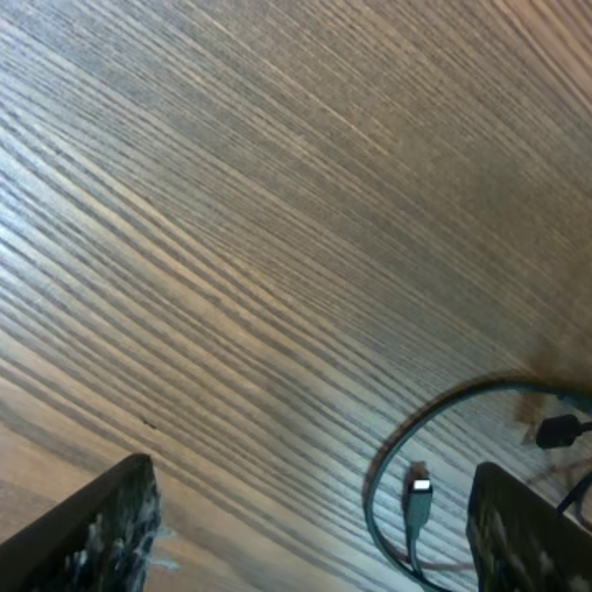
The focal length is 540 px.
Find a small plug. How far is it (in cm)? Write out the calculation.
Pixel: (561, 428)
Endpoints: (537, 434), (581, 429)
Span in pixels = √((581 - 537)² + (434 - 429)²) = 44 px
True span ≈ 2.2 cm
Distance from the camera = focal length × true span / span in pixels = 540 × 2.2 / 44 = 27.0 cm
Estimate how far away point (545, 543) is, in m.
0.066
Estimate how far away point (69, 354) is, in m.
0.213
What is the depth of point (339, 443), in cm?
24.4
